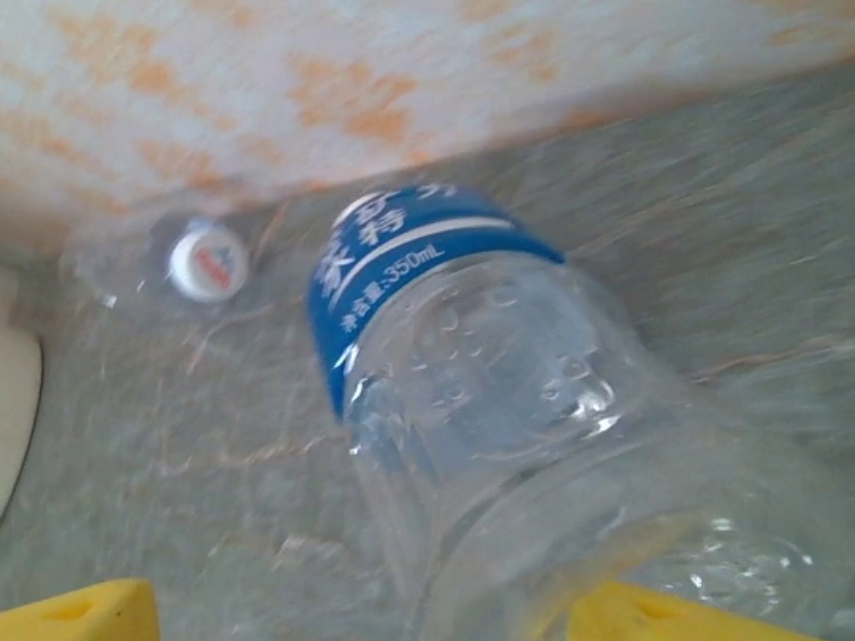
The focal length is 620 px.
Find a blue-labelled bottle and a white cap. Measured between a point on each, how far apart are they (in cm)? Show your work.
Blue-labelled bottle: at (537, 462), depth ≈ 11.7 cm
White cap: at (211, 260), depth ≈ 27.7 cm
Difference in the image plane ≈ 12.1 cm
Depth difference = 27.7 - 11.7 = 16.0 cm
Straight-line distance = √(difference in the image plane² + depth difference²) = √(12.1² + 16.0²) = 20.1 cm
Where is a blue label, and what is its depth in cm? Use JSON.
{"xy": [390, 238], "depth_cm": 14.7}
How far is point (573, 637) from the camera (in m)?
0.092
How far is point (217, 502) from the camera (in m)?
0.278
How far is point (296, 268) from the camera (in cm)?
28.4
